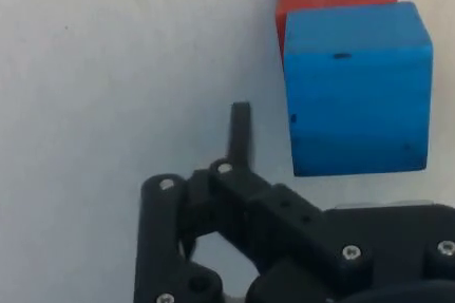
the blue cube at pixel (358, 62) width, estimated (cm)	4.8
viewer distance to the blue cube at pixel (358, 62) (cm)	21.4
